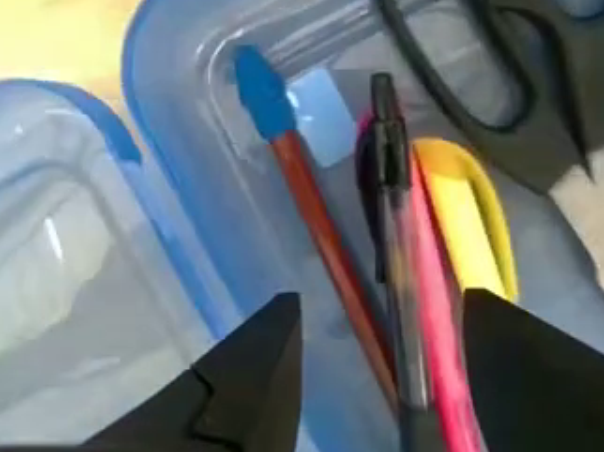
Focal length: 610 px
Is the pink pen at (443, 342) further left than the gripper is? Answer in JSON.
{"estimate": false}
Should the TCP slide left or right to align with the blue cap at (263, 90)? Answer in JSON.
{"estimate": "left"}
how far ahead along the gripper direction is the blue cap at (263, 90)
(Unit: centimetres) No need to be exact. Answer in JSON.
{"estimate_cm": 6}
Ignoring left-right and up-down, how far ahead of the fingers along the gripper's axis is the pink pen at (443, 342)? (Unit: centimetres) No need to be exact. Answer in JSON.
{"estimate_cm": 4}
